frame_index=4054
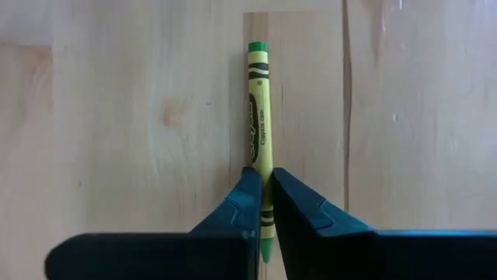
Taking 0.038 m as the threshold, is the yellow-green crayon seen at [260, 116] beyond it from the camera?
yes
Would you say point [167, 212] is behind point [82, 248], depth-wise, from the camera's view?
yes
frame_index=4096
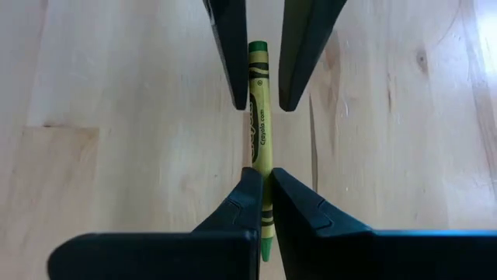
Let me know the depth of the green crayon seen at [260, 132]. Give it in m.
0.102
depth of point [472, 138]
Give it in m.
0.171
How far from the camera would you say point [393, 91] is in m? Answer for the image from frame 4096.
0.173
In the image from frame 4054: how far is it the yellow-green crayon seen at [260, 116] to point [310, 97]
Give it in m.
0.020
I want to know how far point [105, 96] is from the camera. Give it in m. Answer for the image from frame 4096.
0.157
